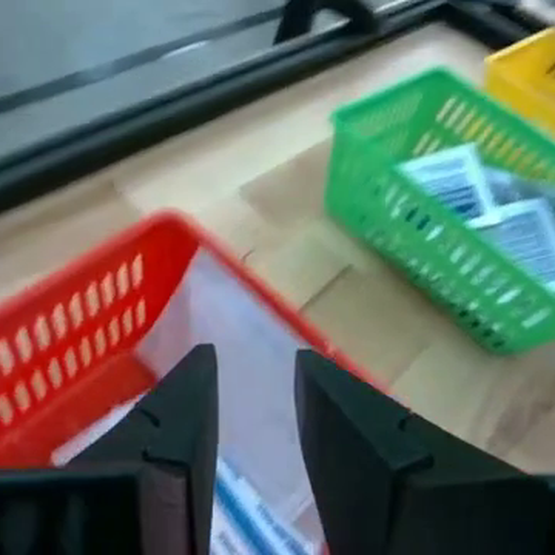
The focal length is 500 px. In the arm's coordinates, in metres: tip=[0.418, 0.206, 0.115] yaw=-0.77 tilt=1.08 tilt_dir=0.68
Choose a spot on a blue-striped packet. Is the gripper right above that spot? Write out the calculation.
Blue-striped packet: at (252, 517)
Spot straight below the gripper: (186, 508)
Gap right in the image ≈ 0.020 m
Gap up in the image ≈ -0.006 m
Image right, in the arm's axes = (cos(yaw), sin(yaw)) = (cos(-0.77), sin(-0.77)) = (0.718, -0.696)
Image up, in the arm's axes = (-sin(yaw), cos(yaw)) = (0.696, 0.718)
Move = gap right × image right + gap up × image up = 0.020 × (0.718, -0.696) + (-0.006) × (0.696, 0.718) = (0.010, -0.018) m
Target = tip + move = (0.418, 0.206) + (0.010, -0.018) = (0.428, 0.188) m
Distance to move = √(0.010² + (-0.018)²) = 0.021 m
Lined up (within 0.02 m)? 0.021 ≥ 0.02, so no
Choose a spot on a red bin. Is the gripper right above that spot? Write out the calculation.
Red bin: at (30, 370)
Spot straight below the gripper: (186, 508)
Gap right in the image ≈ -0.062 m
Gap up in the image ≈ 0.034 m
Image right, in the arm's axes = (cos(yaw), sin(yaw)) = (cos(-0.77), sin(-0.77)) = (0.718, -0.696)
Image up, in the arm's axes = (-sin(yaw), cos(yaw)) = (0.696, 0.718)
Move = gap right × image right + gap up × image up = -0.062 × (0.718, -0.696) + 0.034 × (0.696, 0.718) = (-0.021, 0.068) m
Target = tip + move = (0.418, 0.206) + (-0.021, 0.068) = (0.397, 0.274) m
Distance to move = √((-0.021)² + 0.068²) = 0.071 m
Lined up (within 0.02 m)? 0.071 ≥ 0.02, so no
